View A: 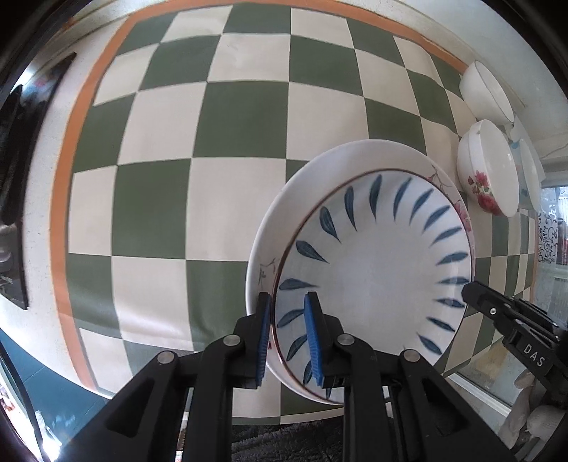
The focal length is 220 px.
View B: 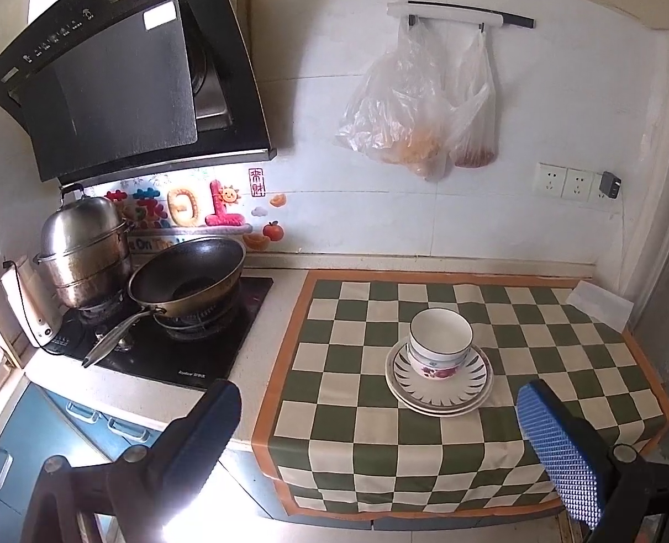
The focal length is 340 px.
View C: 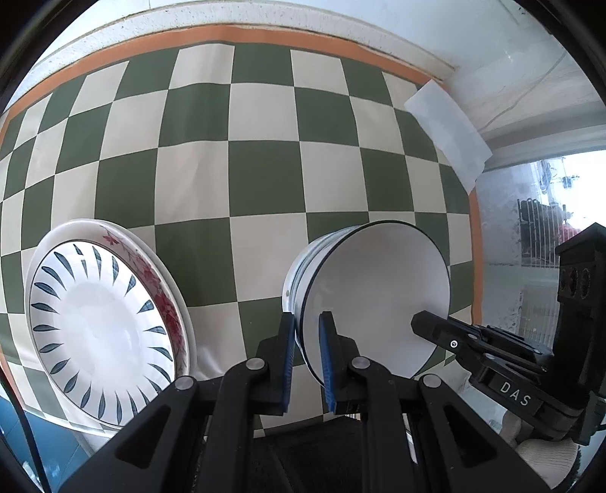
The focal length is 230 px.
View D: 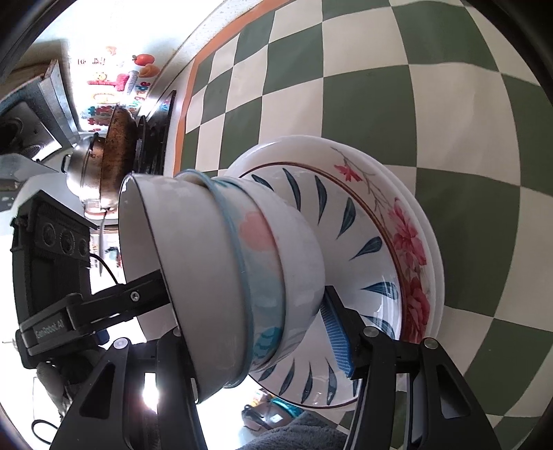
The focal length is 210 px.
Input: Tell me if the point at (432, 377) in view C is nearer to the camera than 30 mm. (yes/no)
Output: no
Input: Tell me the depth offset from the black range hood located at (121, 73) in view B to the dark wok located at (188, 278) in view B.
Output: about 320 mm
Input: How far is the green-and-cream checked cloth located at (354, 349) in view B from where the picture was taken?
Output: about 695 mm
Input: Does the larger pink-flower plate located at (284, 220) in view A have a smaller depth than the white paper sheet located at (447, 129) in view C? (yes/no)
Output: yes
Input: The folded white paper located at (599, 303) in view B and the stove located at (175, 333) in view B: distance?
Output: about 1111 mm
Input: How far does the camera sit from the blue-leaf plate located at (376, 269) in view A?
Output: about 160 mm
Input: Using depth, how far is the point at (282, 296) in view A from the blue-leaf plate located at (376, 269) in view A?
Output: about 79 mm
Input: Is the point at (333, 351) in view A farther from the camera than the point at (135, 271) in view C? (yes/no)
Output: no
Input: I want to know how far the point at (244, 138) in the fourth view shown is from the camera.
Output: about 208 mm
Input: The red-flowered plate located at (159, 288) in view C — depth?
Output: about 152 mm
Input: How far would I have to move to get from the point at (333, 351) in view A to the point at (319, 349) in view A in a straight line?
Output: about 5 mm
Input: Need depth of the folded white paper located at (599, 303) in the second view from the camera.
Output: about 715 mm
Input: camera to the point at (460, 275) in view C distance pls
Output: about 312 mm
